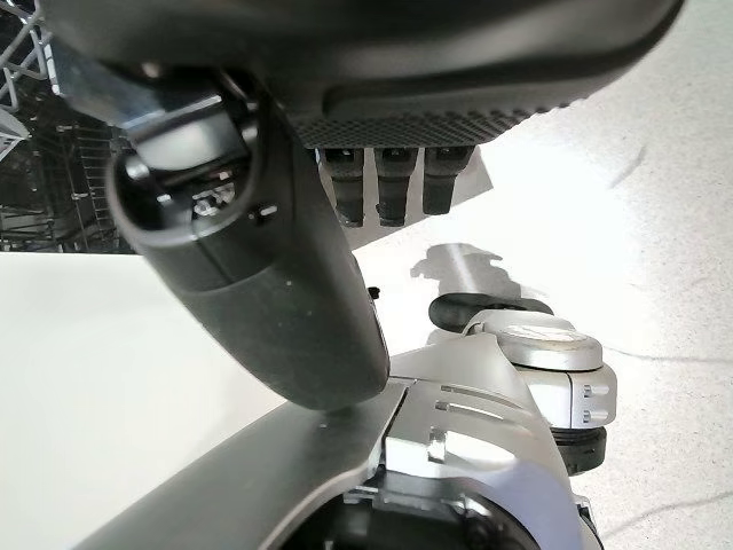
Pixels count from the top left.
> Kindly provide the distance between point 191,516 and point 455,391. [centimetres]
My estimate is 10.0 centimetres.
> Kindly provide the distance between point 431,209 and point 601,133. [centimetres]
My estimate is 52.6 centimetres.
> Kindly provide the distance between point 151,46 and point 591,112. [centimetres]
My estimate is 66.7 centimetres.
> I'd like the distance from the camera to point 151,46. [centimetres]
Roughly 3.9 centimetres.
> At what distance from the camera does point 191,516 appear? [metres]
About 0.069 metres.
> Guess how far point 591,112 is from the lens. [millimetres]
About 534 millimetres from the camera.
